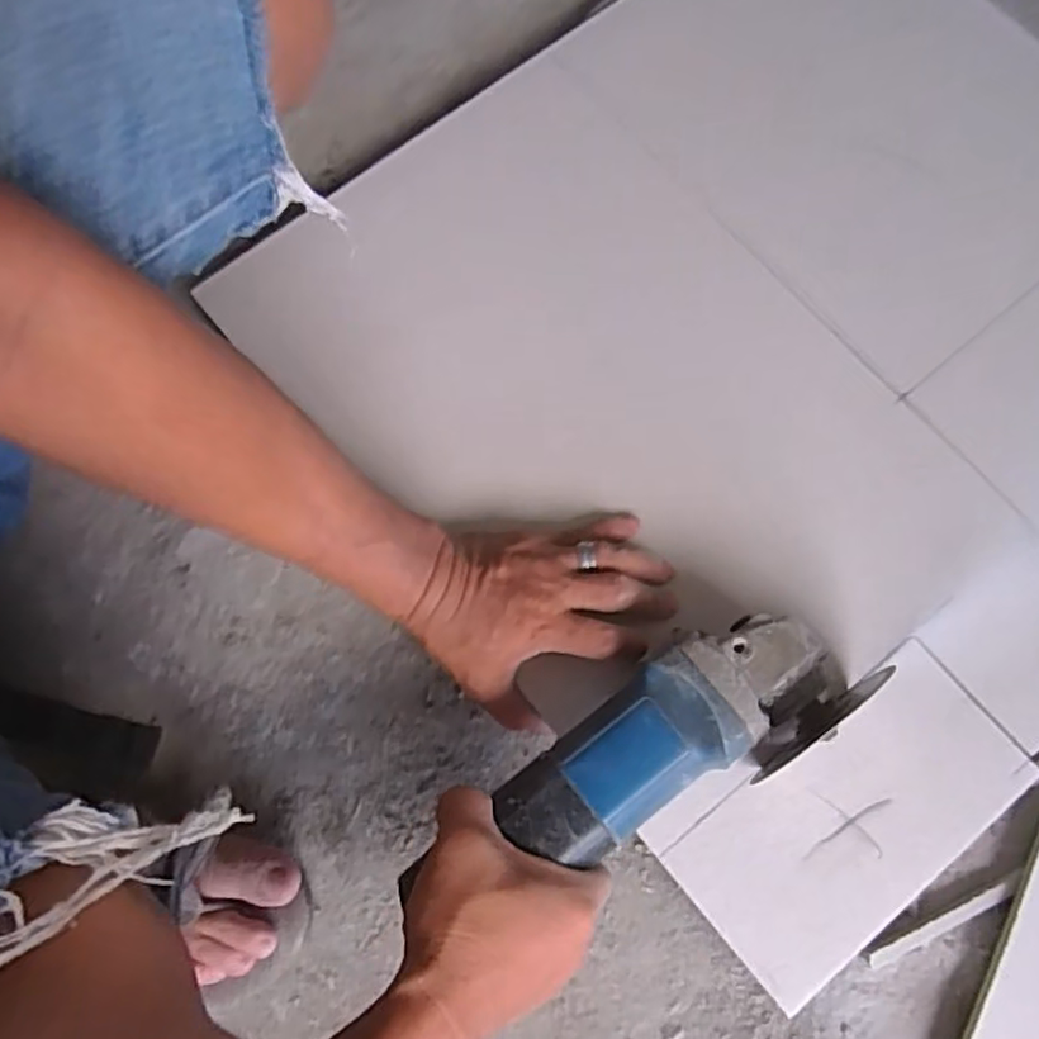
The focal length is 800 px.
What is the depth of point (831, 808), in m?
0.47
